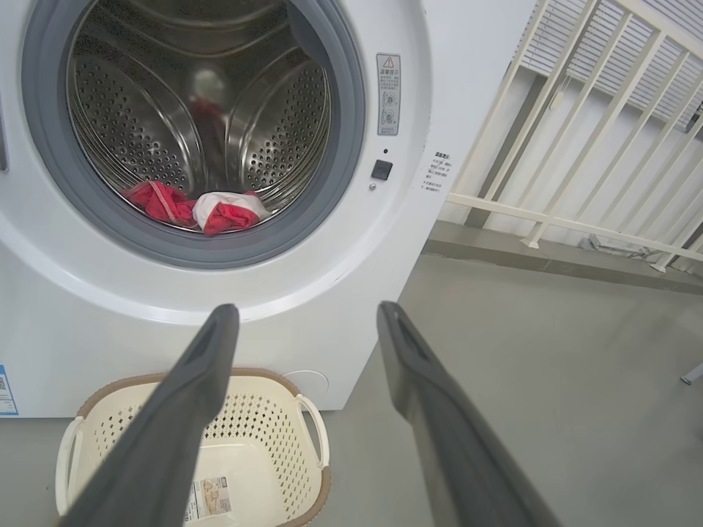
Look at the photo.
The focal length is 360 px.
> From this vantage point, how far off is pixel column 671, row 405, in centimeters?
113 cm
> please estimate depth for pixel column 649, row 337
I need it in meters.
1.55 m
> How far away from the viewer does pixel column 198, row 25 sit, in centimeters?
57 cm
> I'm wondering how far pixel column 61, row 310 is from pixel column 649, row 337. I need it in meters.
1.96 m
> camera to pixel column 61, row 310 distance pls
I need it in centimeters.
38 cm
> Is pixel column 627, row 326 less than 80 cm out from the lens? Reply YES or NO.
NO
